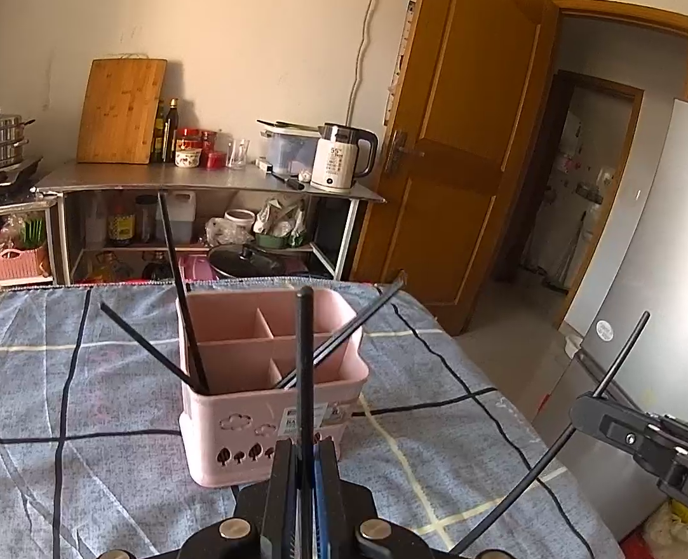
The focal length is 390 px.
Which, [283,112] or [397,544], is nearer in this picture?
[397,544]

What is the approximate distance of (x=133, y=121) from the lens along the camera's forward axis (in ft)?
4.16

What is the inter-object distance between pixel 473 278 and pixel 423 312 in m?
1.39

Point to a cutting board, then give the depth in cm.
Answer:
[122, 110], 123.9 cm

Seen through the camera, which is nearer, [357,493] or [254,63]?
[357,493]

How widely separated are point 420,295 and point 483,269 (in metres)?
0.39

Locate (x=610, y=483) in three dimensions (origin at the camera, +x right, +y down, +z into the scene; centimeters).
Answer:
(73.6, 49.4, 76.0)

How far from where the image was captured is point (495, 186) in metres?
1.75

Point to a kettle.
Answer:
(341,157)

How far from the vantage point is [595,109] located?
104.94 inches

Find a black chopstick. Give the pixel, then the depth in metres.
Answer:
[305, 364], 0.107 metres

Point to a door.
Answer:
[458, 148]

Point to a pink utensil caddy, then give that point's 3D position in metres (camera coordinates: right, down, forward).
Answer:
(271, 415), at (-0.055, 0.103, 0.283)

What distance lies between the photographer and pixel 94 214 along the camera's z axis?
1.28 meters

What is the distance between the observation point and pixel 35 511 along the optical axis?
20.1 cm

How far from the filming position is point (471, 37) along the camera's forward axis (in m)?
1.34

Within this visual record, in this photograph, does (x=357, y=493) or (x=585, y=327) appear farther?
(x=585, y=327)

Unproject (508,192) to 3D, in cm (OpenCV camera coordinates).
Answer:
(81.6, -45.6, 180.0)

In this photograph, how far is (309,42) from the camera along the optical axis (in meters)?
1.47

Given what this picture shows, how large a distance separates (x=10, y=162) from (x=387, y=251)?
1.53 metres

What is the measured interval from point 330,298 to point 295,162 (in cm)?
122.0

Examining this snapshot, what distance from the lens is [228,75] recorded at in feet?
4.63
